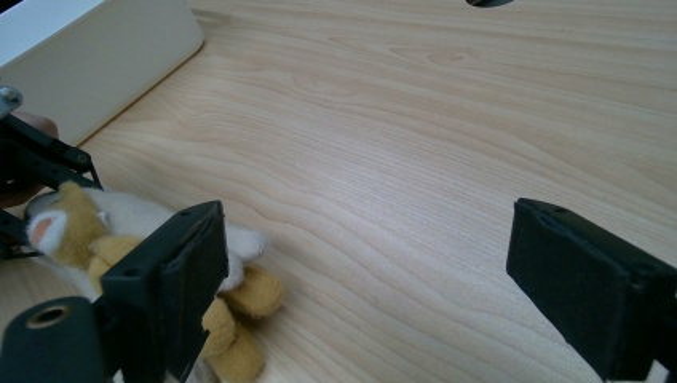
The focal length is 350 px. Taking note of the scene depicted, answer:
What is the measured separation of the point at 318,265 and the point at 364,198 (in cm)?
5.2

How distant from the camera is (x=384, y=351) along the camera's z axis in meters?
0.165

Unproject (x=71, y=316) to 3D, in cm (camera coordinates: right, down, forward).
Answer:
(-4.4, 2.1, 5.7)

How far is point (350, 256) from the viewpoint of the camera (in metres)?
0.201

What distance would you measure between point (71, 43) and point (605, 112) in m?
0.438

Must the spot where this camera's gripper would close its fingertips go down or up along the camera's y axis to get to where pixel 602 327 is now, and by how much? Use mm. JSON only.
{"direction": "down", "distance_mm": 20}

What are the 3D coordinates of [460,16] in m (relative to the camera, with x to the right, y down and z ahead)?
(0.111, -0.158, 0.312)

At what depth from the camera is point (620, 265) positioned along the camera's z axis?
0.062m

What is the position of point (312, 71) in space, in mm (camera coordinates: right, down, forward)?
(-24, -114, 328)

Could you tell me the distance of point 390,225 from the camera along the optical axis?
0.205 metres

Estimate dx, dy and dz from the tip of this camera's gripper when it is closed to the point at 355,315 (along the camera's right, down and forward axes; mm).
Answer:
(0, 58, 67)

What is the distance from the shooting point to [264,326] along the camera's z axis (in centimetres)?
18.9

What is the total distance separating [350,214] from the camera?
0.218 metres

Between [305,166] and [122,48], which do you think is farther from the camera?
[122,48]

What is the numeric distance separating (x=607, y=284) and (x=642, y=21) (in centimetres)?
28.3

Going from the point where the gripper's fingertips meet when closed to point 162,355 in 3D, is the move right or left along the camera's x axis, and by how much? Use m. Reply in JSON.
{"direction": "left", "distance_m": 0.042}

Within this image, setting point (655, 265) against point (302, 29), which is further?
point (302, 29)

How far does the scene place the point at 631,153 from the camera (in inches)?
7.51

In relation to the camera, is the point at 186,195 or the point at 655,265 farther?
the point at 186,195

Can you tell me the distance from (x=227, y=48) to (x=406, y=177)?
0.974ft

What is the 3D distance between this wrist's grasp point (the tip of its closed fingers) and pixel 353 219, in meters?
0.103

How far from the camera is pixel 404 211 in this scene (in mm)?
209

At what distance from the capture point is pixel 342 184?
0.235 metres

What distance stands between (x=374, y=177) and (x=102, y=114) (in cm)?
31.8

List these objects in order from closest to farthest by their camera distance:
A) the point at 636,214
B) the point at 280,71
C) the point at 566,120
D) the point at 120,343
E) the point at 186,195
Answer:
the point at 120,343, the point at 636,214, the point at 566,120, the point at 186,195, the point at 280,71

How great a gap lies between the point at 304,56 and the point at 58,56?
228 mm

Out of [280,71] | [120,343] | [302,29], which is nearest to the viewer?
[120,343]
